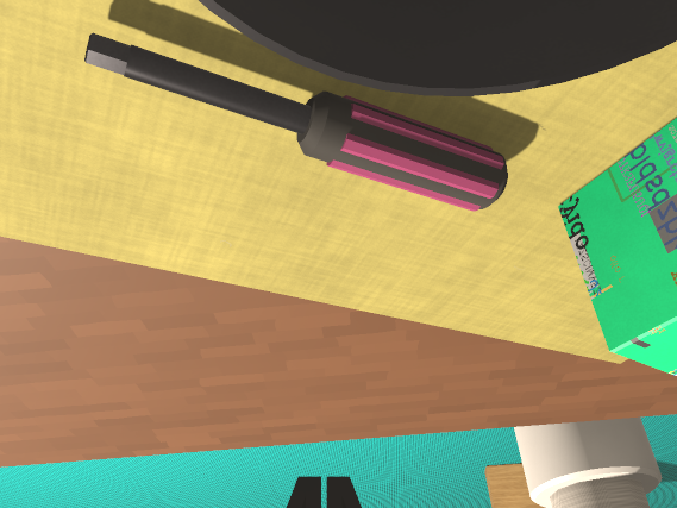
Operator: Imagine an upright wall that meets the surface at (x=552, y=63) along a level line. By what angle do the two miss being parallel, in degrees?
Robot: 1
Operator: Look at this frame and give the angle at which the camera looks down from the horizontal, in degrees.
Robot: 38
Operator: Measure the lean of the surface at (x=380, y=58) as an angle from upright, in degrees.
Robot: 2
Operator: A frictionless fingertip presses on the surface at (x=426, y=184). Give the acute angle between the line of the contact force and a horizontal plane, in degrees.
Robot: 83
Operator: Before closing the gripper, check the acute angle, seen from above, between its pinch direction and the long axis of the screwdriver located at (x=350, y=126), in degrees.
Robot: 25
